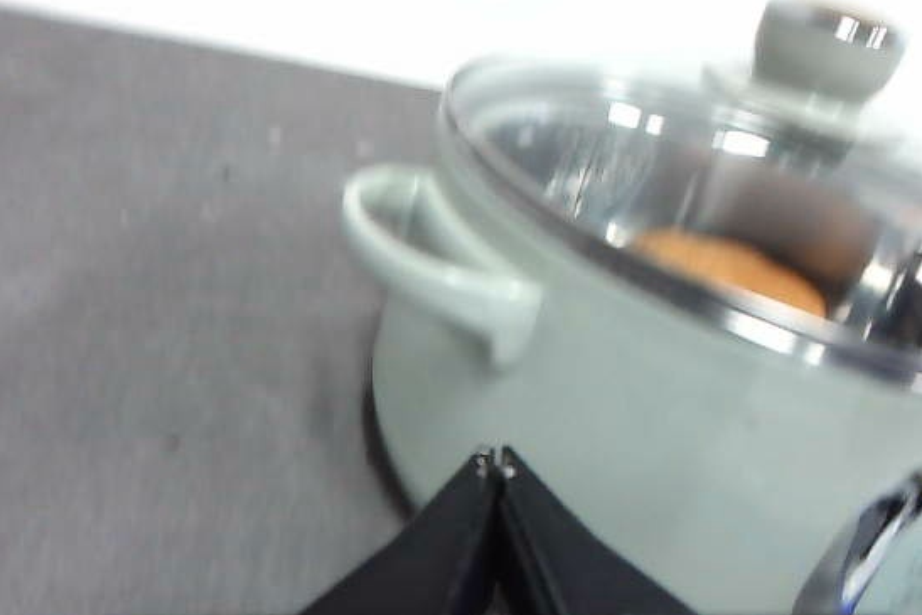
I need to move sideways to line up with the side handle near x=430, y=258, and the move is 1.8 centimetres to the left.
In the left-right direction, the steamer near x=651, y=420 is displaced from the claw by 3.8 centimetres to the right.
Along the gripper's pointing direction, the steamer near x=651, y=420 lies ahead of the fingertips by 4.9 centimetres.
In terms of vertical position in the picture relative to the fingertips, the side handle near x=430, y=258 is further up.
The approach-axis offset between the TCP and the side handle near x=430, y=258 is 9.0 centimetres.
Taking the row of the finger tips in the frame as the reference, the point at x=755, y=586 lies below it.
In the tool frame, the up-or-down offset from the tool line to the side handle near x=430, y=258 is 1.3 centimetres up.
